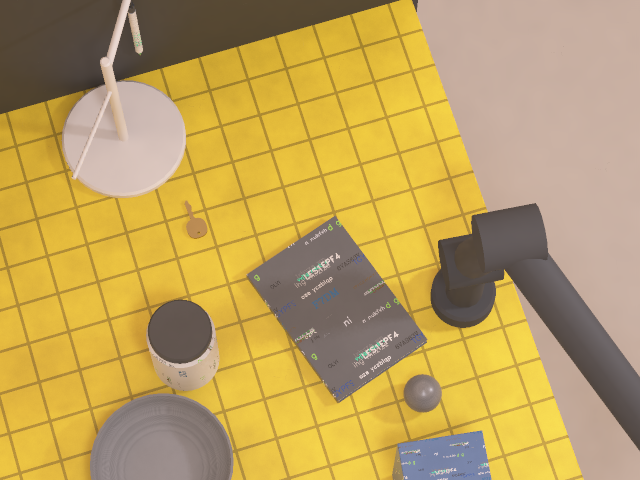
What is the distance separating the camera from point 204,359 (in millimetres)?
2391

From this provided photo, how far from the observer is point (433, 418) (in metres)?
2.481

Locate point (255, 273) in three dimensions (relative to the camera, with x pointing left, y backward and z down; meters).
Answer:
(0.079, -2.525, 0.041)

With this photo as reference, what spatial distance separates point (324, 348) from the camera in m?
2.495

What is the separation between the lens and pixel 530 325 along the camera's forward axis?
3.445 m

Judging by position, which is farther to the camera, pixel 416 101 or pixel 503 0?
pixel 503 0

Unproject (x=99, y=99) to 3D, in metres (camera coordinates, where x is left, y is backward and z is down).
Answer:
(0.279, -2.597, -0.178)

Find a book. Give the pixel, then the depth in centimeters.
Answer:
(336, 309), 251.0 centimeters

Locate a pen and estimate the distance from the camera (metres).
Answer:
[135,29], 2.469 metres

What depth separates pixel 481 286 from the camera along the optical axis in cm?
242.8

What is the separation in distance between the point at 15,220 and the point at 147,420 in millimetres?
311

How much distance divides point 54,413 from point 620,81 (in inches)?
58.00

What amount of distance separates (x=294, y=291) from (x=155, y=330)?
0.709ft

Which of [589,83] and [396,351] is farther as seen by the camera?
[589,83]

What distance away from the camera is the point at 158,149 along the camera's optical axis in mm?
2576

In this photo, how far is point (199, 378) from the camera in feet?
8.031

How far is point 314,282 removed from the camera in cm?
252.1

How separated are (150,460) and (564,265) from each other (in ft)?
3.975
